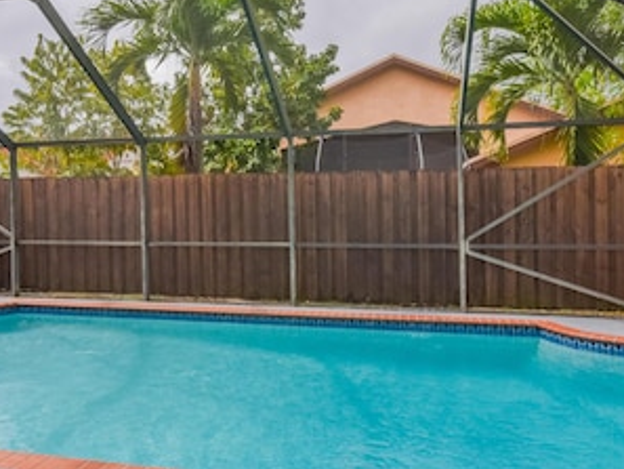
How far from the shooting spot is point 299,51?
46.7 ft

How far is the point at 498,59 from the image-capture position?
983cm

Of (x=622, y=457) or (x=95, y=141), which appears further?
(x=95, y=141)

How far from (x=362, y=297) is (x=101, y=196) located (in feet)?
13.8

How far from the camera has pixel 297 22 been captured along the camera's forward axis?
36.5 feet

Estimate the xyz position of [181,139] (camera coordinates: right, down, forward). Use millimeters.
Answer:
(-1787, -1276, 9670)

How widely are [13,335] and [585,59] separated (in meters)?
7.95

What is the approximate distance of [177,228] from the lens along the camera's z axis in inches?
410

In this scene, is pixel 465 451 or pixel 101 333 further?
pixel 101 333

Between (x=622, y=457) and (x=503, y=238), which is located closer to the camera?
(x=622, y=457)

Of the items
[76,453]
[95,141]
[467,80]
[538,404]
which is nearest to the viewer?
[76,453]

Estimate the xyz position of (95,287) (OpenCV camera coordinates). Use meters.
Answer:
(-3.36, 0.81, 10.70)

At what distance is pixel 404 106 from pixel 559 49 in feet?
32.0

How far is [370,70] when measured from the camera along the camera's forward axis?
19495 millimetres

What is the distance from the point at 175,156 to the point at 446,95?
8652mm

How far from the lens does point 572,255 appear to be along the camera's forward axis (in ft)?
30.2

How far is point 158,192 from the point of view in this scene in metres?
10.5

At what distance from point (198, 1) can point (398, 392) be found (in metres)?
6.39

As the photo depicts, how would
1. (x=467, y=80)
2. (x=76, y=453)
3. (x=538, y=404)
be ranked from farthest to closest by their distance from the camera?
1. (x=467, y=80)
2. (x=538, y=404)
3. (x=76, y=453)

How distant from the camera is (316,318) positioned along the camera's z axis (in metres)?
8.80

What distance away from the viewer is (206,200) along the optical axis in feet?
33.9

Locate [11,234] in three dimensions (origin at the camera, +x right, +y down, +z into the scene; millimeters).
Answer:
(-4664, -15, 10585)

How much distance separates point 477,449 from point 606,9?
6.48 m
